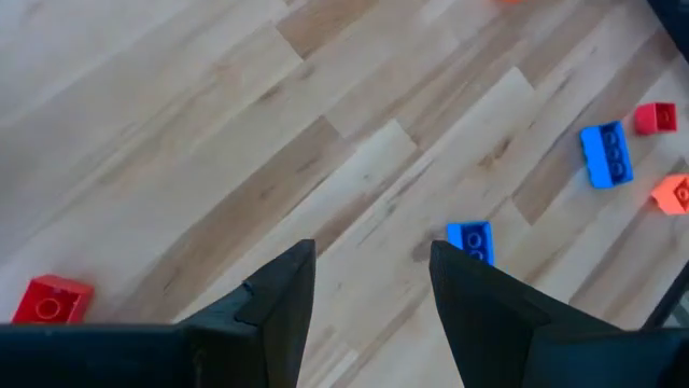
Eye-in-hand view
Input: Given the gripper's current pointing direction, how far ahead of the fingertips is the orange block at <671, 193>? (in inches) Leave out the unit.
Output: 10.3
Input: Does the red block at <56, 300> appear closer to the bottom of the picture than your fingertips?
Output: yes
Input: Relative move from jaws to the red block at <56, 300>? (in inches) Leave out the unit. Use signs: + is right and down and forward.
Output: -8.0, 3.4, 3.7
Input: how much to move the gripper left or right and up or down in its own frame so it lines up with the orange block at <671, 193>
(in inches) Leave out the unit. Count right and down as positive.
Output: 13.6, 2.8
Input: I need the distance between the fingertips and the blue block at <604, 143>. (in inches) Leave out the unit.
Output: 14.4
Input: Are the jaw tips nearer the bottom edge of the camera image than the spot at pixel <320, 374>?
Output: no
